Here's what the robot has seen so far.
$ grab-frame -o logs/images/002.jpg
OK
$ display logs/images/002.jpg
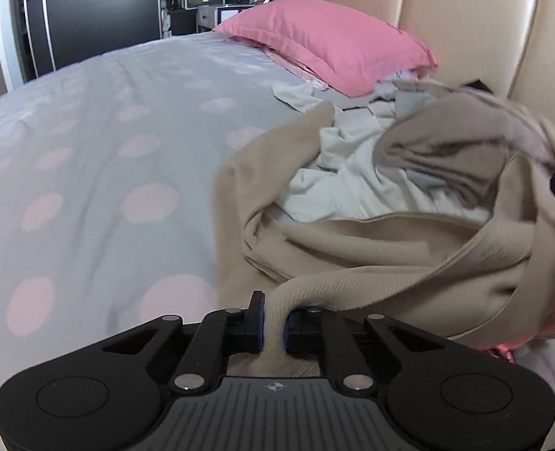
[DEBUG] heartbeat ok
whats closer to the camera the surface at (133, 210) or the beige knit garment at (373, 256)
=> The beige knit garment at (373, 256).
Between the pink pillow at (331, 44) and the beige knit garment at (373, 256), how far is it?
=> 66.0 centimetres.
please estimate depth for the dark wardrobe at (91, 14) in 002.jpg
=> 133.8 centimetres.
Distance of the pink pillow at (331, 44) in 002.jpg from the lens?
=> 61.7 centimetres.
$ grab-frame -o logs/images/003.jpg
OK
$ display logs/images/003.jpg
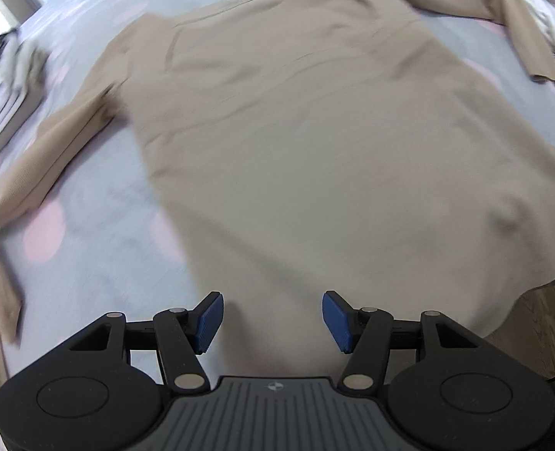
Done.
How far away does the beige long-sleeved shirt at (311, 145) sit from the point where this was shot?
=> 19.9 centimetres.
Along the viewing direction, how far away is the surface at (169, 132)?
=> 21.1 centimetres.
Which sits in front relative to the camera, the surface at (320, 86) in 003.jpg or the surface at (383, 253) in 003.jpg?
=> The surface at (383, 253) in 003.jpg.
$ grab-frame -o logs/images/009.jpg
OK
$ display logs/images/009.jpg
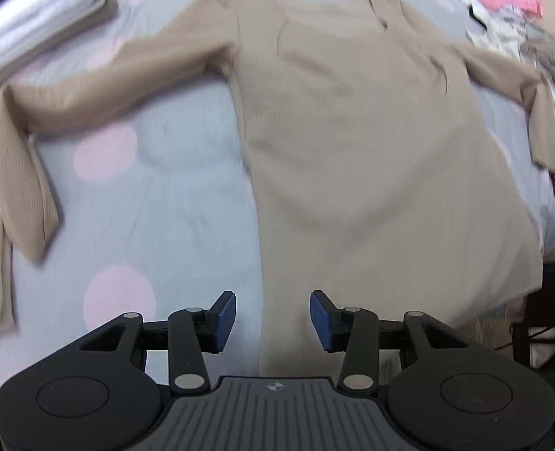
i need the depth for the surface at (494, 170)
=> 28.9 centimetres.
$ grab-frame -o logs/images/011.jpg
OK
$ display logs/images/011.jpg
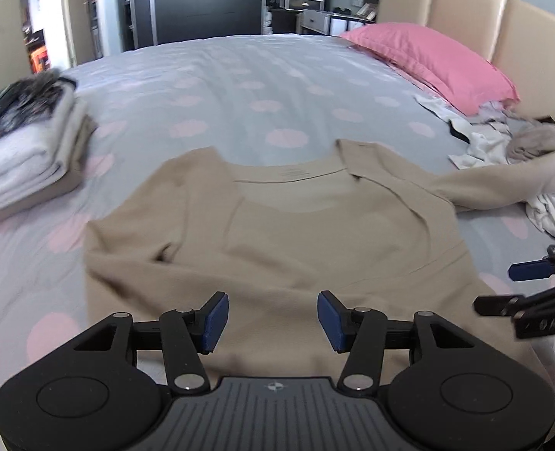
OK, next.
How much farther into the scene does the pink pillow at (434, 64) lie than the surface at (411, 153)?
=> 31.5 centimetres.
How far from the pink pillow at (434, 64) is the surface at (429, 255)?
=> 87.7 centimetres.
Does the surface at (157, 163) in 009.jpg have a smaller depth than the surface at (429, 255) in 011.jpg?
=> Yes.
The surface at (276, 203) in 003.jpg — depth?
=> 18.8 centimetres.
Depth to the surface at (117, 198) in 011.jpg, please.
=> 33.3 centimetres.
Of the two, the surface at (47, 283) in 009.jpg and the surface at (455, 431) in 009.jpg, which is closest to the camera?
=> The surface at (455, 431) in 009.jpg.
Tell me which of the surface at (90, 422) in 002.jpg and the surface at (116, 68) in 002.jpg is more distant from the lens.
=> The surface at (116, 68) in 002.jpg.
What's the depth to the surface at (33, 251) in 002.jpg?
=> 21.3 centimetres.
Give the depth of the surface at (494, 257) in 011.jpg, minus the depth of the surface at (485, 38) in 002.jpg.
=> -21.9 centimetres.
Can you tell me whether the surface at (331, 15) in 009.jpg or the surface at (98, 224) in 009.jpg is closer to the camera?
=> The surface at (98, 224) in 009.jpg.
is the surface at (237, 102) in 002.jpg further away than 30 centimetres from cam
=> Yes.
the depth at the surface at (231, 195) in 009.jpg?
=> 23.8 centimetres.
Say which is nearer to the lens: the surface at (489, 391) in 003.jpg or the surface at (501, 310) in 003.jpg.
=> The surface at (489, 391) in 003.jpg.
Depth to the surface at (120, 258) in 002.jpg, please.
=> 22.7 centimetres.
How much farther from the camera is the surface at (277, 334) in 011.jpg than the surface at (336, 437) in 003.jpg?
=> 18.0 centimetres.
